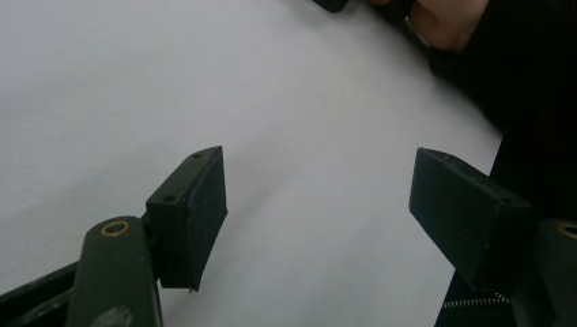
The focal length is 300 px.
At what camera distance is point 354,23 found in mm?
268

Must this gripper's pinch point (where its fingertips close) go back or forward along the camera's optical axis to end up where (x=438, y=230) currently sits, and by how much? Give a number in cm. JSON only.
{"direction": "back", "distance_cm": 2.0}

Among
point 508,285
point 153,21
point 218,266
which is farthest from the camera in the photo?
point 153,21

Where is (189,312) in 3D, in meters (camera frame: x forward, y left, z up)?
(0.127, 0.043, -0.064)

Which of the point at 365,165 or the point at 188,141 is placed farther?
the point at 365,165

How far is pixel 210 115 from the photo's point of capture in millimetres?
171

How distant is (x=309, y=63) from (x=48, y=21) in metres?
0.158

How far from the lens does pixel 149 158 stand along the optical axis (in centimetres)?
14.7

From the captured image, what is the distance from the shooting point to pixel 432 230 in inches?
3.73

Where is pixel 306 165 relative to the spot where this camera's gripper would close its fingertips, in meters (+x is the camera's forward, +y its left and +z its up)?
(0.071, -0.001, 0.001)

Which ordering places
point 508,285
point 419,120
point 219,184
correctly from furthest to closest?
point 419,120
point 219,184
point 508,285

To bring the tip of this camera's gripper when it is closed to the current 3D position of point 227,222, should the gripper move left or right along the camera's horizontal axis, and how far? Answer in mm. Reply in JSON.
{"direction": "left", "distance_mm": 41}

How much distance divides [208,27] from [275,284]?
6.56 inches

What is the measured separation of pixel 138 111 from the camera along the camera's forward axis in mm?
155

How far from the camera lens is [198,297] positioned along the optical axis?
0.130 m

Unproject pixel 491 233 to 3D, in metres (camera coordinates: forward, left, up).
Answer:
(0.070, -0.048, -0.017)

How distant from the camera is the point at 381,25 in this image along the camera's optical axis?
0.286 m

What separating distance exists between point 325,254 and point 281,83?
0.115 meters

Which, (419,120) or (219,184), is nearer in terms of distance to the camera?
(219,184)

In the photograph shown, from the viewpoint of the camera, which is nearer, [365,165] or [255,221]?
[255,221]

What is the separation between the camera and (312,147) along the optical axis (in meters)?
0.190

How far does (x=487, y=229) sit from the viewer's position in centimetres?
7.1

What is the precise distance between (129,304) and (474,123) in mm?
314

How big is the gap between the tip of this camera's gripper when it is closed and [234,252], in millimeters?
64

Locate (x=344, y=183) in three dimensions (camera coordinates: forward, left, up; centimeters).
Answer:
(18.9, -3.6, -1.2)

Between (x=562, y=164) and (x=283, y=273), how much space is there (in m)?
0.294

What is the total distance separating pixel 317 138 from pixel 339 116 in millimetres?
29
